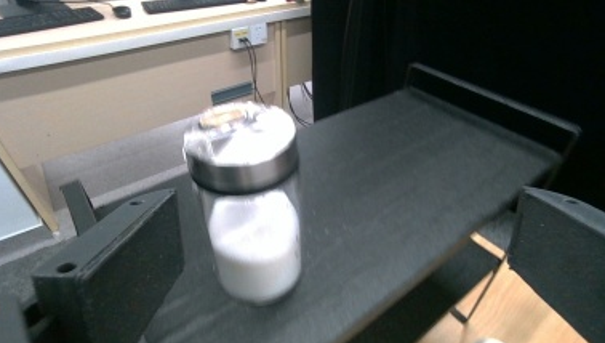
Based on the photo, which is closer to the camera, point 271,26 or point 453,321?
point 453,321

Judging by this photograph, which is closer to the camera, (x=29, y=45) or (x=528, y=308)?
(x=528, y=308)

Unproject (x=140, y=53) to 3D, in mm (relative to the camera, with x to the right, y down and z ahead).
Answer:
(-679, -492, 1469)

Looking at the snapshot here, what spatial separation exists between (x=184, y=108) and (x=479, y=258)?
156.6 cm

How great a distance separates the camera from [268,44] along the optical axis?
1.830 m

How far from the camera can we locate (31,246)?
1.612m

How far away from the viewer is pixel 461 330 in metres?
0.556

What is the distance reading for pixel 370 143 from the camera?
1.368 ft

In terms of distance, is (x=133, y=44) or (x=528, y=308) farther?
(x=133, y=44)

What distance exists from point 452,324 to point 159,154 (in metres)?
1.999

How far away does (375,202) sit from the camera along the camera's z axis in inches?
13.19

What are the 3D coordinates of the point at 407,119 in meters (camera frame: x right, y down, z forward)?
(0.140, -0.069, 0.463)

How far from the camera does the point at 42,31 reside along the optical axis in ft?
4.372

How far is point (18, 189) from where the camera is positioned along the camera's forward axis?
145.7 cm

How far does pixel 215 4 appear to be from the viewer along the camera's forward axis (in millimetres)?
1641

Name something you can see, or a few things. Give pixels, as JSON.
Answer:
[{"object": "steel lid", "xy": [245, 173]}]

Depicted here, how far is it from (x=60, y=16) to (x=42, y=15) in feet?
0.298

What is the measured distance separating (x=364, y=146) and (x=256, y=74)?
5.233ft
